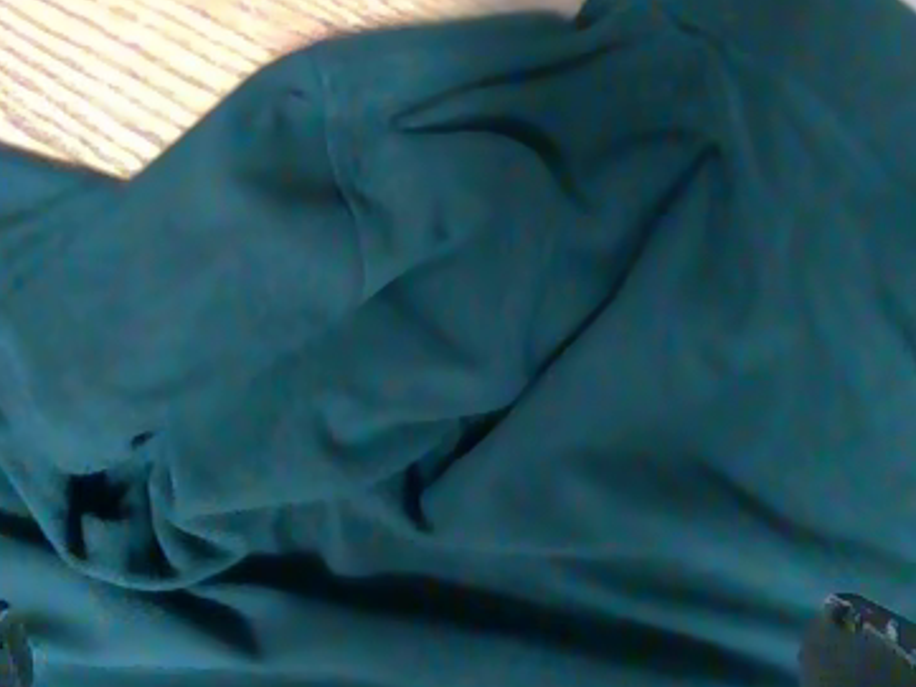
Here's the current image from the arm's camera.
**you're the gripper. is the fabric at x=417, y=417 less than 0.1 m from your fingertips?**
no

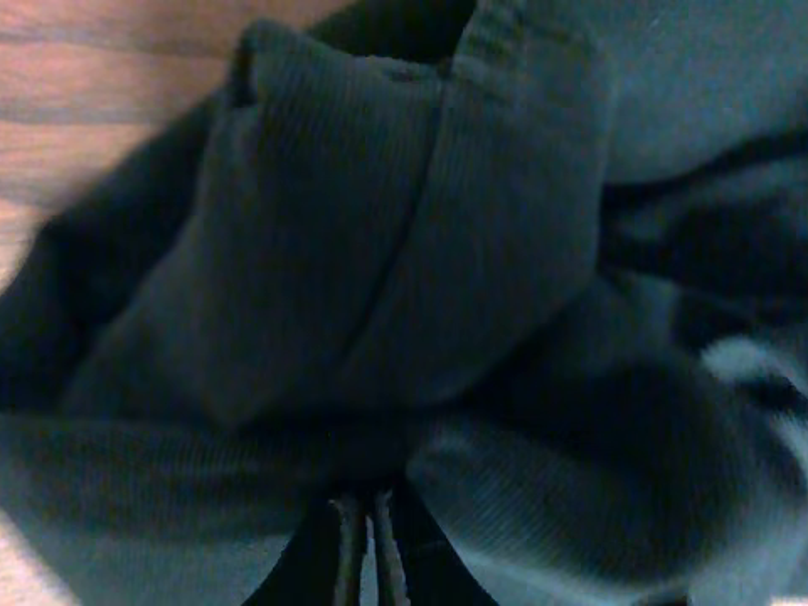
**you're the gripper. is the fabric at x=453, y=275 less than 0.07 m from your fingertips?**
yes

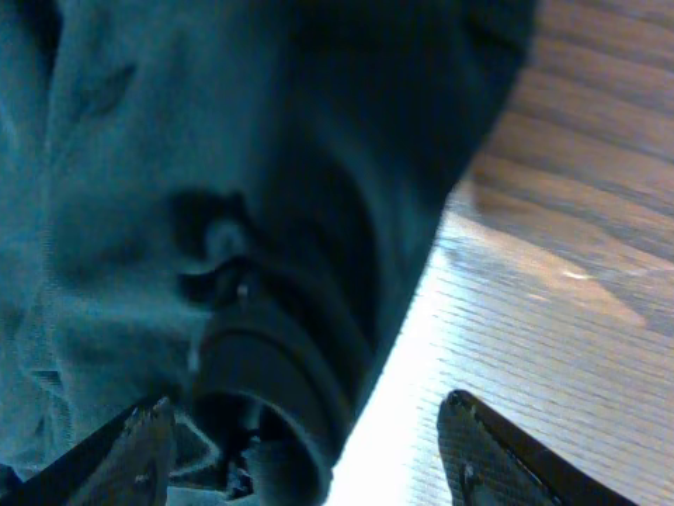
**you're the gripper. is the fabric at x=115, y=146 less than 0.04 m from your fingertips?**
no

